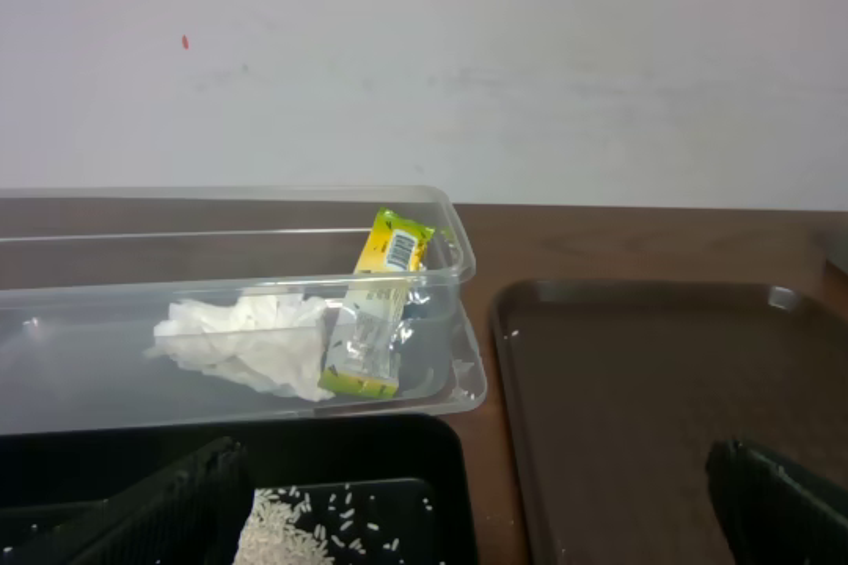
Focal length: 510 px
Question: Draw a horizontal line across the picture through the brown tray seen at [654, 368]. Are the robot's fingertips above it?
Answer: No.

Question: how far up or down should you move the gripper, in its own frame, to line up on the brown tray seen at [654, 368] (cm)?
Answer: Down by 15.0 cm.

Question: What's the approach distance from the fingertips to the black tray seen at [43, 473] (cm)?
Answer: About 11.0 cm.

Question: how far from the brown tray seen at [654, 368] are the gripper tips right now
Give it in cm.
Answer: About 31.2 cm.

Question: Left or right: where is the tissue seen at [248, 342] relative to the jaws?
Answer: Left.

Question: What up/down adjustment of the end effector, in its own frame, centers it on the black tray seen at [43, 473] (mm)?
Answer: Down by 120 mm.

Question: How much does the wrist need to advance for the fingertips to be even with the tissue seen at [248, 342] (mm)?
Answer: About 205 mm.

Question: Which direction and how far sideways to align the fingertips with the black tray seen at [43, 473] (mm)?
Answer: Left by 212 mm.

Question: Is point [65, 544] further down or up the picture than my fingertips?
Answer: Down.

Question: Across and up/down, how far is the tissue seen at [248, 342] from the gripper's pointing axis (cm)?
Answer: Left by 14.7 cm / down by 10.6 cm.

